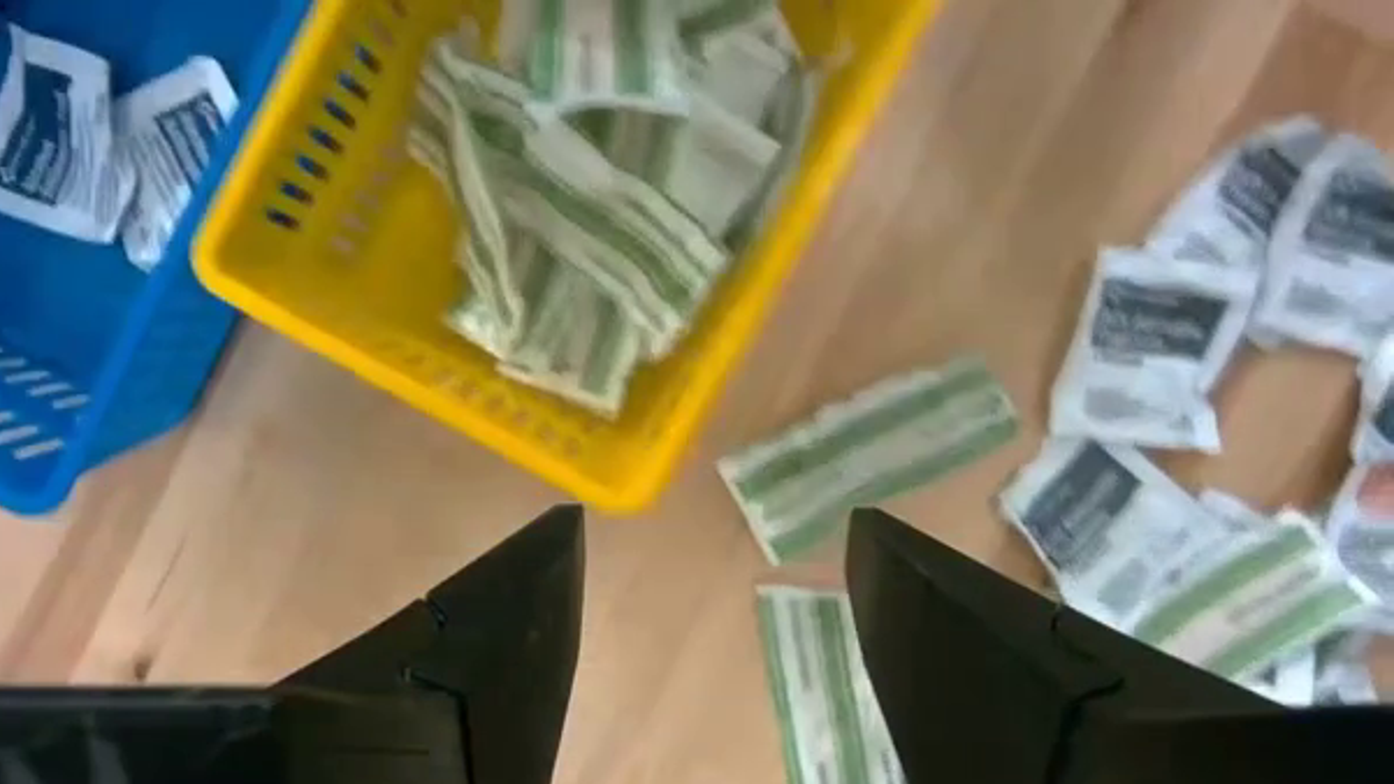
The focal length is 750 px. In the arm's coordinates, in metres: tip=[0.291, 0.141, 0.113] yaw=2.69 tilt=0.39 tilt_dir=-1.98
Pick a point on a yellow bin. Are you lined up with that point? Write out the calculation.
Yellow bin: at (636, 441)
Where the gripper would land: (699, 503)
Offset right in the picture ~ -0.016 m
Offset up in the picture ~ 0.018 m
Picture right, in the arm's axes = (cos(yaw), sin(yaw)) = (cos(2.69), sin(2.69)) = (-0.900, 0.436)
Picture up, in the arm's axes = (-sin(yaw), cos(yaw)) = (-0.436, -0.900)
Move = offset right * picture right + offset up * picture up = -0.016 * (-0.900, 0.436) + 0.018 * (-0.436, -0.900) = (0.007, -0.023) m
Goal = tip + move = (0.291, 0.141) + (0.007, -0.023) = (0.298, 0.118) m
Length of the move = sqrt(0.007**2 + (-0.023)**2) = 0.024 m
Lined up (within 0.02 m)? 0.024 >= 0.02, so no
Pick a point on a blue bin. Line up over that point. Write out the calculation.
Blue bin: at (49, 258)
Where the gripper would land: (699, 503)
Offset right in the picture ~ -0.185 m
Offset up in the picture ~ 0.070 m
Picture right, in the arm's axes = (cos(yaw), sin(yaw)) = (cos(2.69), sin(2.69)) = (-0.900, 0.436)
Picture up, in the arm's axes = (-sin(yaw), cos(yaw)) = (-0.436, -0.900)
Move = offset right * picture right + offset up * picture up = -0.185 * (-0.900, 0.436) + 0.070 * (-0.436, -0.900) = (0.136, -0.144) m
Goal = tip + move = (0.291, 0.141) + (0.136, -0.144) = (0.427, -0.003) m
Length of the move = sqrt(0.136**2 + (-0.144)**2) = 0.198 m
Lined up already (within 0.02 m)? 0.198 >= 0.02, so no
